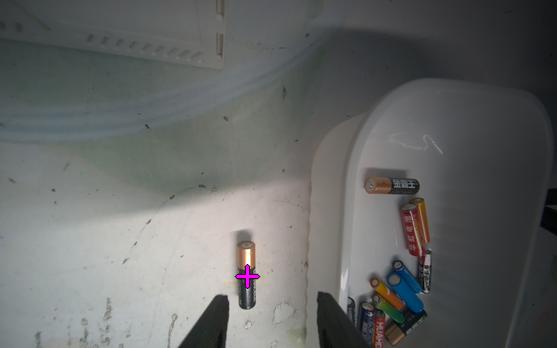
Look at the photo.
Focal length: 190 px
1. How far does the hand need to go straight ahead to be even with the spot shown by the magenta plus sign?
Close to 1.6 inches.
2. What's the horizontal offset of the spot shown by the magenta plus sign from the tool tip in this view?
Looks like 0.8 inches to the left.
